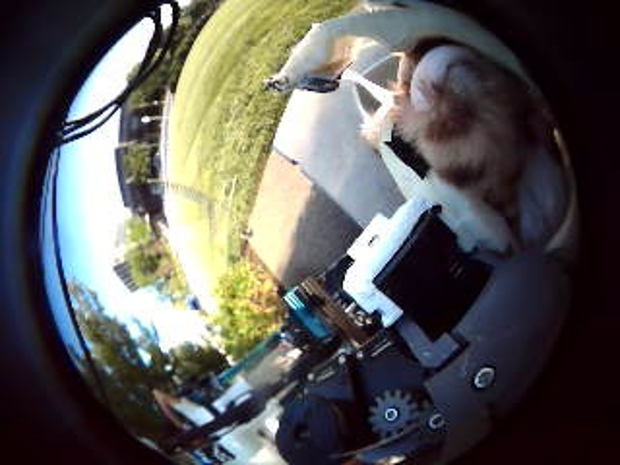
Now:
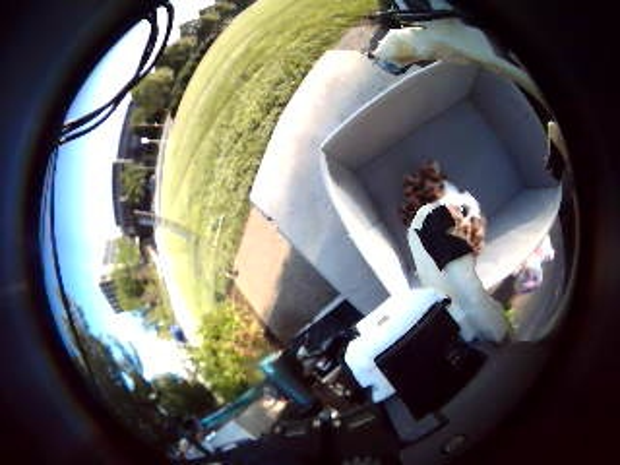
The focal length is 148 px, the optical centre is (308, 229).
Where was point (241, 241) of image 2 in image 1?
[255, 200]
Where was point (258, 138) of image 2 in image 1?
[271, 98]
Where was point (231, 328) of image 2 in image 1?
[246, 286]
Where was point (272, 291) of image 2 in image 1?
[286, 247]
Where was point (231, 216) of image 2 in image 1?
[244, 177]
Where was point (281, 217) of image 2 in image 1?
[306, 158]
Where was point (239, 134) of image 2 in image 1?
[249, 96]
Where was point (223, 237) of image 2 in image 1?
[237, 199]
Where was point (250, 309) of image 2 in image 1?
[264, 267]
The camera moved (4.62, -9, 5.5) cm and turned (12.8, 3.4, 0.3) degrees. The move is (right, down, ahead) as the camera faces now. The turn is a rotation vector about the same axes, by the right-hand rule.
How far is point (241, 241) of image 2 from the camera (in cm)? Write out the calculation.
In image 1: (255, 200)
Lens distortion: small
With the camera's turn undone = (255, 200) rotated by (-12.8, -3.4, -0.3) degrees = (246, 233)
Parallax in y = 233 − 241 = -8 px, too small to triangulate
Depth ≈ 159.1 cm
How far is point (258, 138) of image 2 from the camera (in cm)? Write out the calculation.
In image 1: (271, 98)
Lens distortion: too large to triangulate
Depth ≈ 121.1 cm
